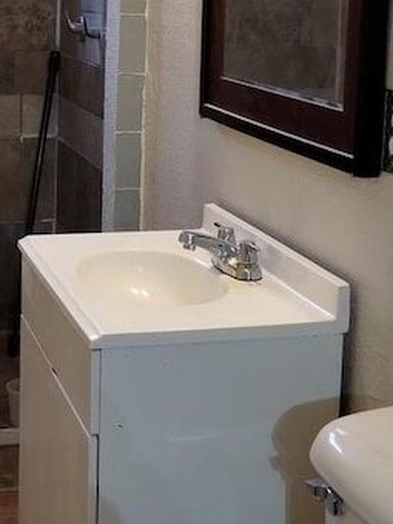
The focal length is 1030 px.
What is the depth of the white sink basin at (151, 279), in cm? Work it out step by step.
Opposite edges: (79, 275), (223, 282)
Physical span ≈ 27.8 cm
Apparent span = √((223 - 79)² + (282 - 275)²) = 144 px
Depth = focal length · physical span / apparent span = 1030 · 27.8 / 144 = 198.8 cm
